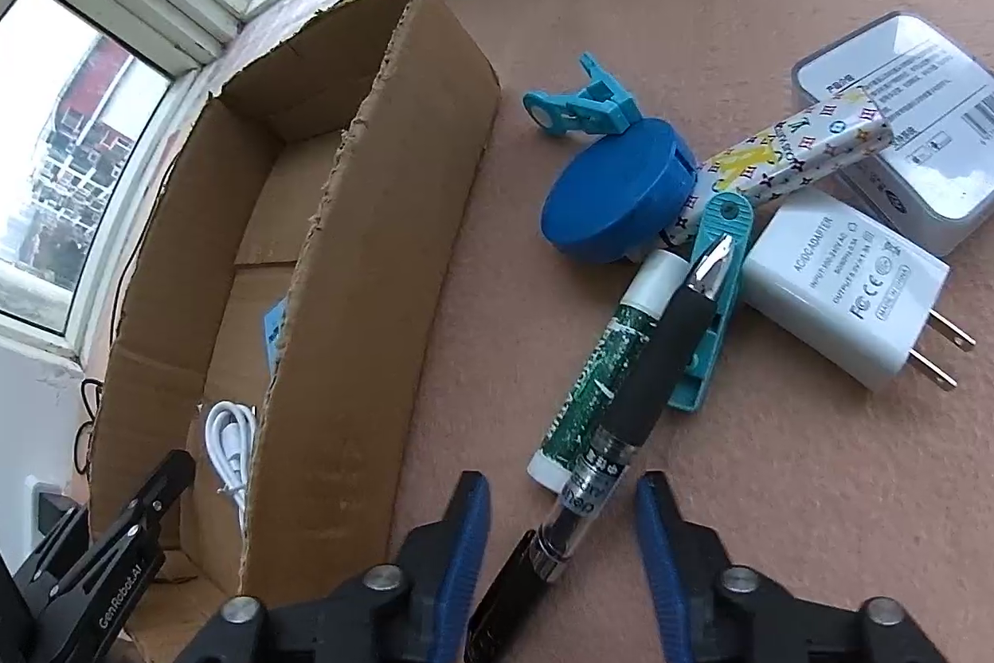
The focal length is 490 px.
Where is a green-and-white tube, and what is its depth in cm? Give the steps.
Position in the image: (639, 310)
Edge pixels: (541, 484), (672, 254)
Span in pixels = sqrt((672 - 541)^2 + (484 - 254)^2) = 265 px
Actual span: about 6.9 cm
Depth = focal length * actual span / span in pixels = 490 * 6.9 / 265 = 12.8 cm
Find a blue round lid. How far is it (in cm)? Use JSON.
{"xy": [627, 187], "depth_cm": 12.2}
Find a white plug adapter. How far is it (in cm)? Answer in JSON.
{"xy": [852, 288], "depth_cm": 9.9}
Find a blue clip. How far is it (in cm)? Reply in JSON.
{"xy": [604, 108], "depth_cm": 13.1}
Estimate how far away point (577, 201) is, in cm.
13.6
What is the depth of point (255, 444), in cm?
9.4
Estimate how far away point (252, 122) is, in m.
0.22
